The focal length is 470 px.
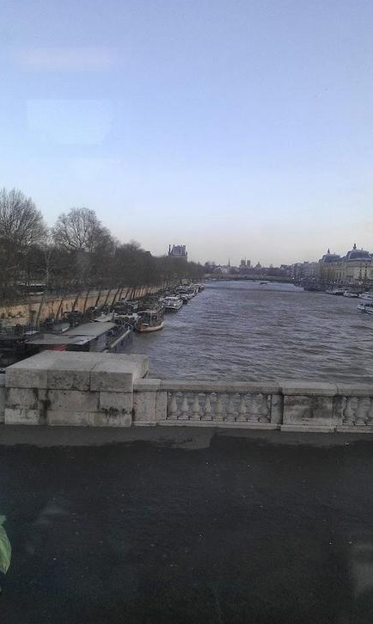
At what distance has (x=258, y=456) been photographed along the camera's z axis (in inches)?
200

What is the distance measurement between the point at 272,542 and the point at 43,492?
205 cm

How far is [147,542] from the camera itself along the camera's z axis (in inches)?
139

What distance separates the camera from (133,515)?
153 inches

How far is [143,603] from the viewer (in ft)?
9.55

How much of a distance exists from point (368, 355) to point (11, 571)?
114ft

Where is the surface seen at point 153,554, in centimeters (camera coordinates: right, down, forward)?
(-24, 176, 339)

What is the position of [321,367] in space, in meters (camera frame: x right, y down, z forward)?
(8.18, 3.41, 28.30)

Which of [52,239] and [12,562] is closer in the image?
[12,562]

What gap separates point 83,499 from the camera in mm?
4091

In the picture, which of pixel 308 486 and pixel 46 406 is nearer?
pixel 308 486

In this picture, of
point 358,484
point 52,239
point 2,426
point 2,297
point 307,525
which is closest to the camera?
point 307,525

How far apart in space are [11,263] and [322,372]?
23.9 meters

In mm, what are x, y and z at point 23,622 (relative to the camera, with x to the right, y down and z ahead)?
(-951, 1812, 2728)

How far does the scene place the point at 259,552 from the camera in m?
3.44

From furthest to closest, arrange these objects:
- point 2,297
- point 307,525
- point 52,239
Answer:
point 52,239
point 2,297
point 307,525

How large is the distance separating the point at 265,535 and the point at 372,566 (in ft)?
2.59

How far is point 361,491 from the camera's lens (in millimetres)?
4411

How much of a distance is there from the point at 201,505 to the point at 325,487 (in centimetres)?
126

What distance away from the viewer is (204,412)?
243 inches

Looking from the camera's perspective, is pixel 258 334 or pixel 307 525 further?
pixel 258 334

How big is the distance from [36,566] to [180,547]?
3.37ft

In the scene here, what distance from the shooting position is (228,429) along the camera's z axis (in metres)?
5.88
